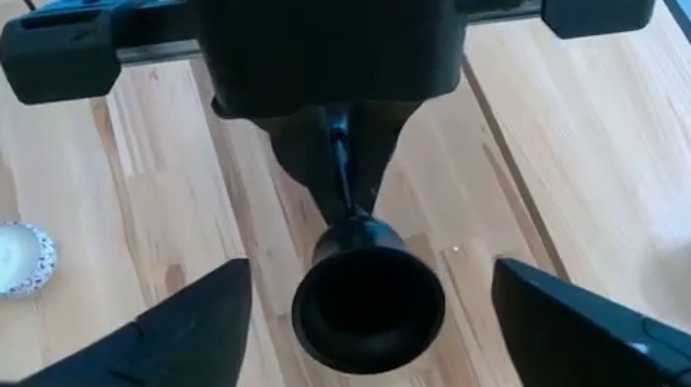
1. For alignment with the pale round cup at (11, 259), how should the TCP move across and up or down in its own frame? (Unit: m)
left 0.279 metres, down 0.131 metres
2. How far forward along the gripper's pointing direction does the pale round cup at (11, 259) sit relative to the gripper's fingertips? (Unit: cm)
roughly 24.9 centimetres
